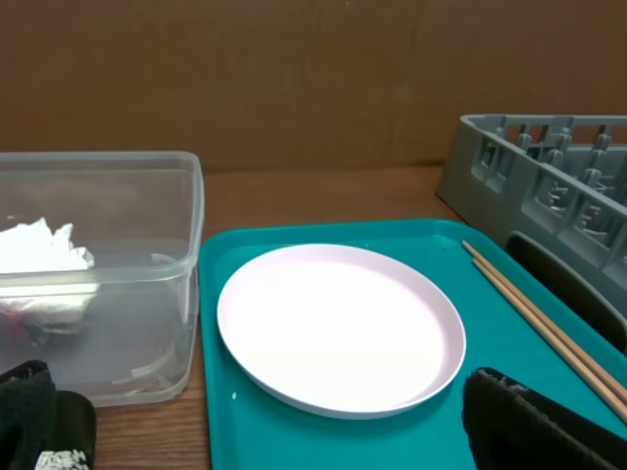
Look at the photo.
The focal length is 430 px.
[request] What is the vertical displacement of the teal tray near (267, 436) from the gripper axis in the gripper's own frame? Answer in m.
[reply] 0.155 m down.
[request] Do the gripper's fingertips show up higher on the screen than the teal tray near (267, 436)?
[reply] Yes.
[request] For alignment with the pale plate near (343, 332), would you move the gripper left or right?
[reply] Right.
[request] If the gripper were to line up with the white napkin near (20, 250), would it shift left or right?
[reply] Left.
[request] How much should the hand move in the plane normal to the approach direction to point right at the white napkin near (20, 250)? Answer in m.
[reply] 0.185 m left, 0.083 m down.
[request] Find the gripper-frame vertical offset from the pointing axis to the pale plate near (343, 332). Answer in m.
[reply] 0.146 m down.
